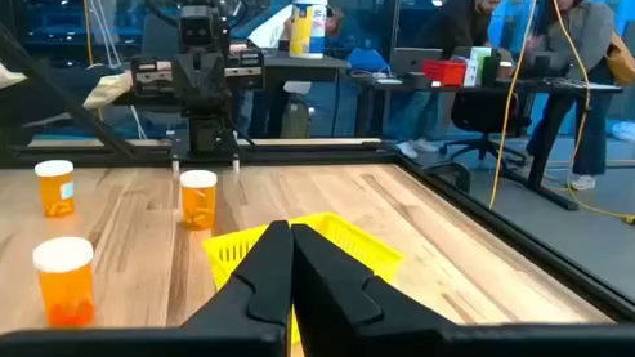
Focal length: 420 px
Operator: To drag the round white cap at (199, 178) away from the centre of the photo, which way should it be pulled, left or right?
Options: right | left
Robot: left
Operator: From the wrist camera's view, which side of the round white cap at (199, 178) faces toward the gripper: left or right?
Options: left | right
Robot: right
